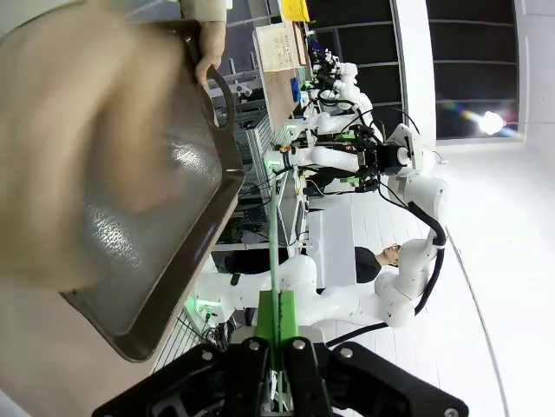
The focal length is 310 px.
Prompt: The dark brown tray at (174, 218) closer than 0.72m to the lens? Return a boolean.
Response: true

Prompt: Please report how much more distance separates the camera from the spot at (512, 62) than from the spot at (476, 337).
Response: 1.57m more distance.

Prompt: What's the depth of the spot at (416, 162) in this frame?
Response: Close to 0.63m.

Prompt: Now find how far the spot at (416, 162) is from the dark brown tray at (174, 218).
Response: Straight line: 0.51m.

